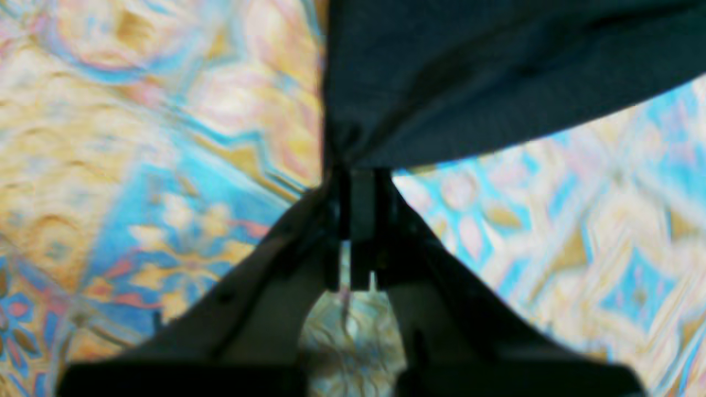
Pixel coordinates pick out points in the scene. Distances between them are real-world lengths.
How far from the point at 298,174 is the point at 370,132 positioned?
0.116 feet

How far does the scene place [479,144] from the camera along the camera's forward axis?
117 mm

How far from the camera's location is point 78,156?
14.0cm

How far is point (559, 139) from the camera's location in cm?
11.6

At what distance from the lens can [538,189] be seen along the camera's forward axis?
121mm

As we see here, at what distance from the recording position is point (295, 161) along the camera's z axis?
12.7cm

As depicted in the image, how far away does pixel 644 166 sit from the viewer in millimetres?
116

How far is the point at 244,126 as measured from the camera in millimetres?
128

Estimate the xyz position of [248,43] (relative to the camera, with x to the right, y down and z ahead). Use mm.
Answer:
(-46, -66, 125)

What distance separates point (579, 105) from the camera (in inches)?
4.45

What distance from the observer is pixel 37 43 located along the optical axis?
0.440 ft

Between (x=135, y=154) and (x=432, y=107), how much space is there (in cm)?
13.3

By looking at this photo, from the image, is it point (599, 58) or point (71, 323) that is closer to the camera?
point (599, 58)

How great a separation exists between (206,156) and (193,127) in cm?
1.4

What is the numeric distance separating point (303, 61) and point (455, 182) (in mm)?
80

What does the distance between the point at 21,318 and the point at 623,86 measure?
0.297 metres

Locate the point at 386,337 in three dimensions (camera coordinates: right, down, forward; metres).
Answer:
(0.012, 0.062, 0.135)

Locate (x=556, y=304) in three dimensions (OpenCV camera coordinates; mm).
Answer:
(83, 44, 125)

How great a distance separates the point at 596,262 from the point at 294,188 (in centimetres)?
12.9
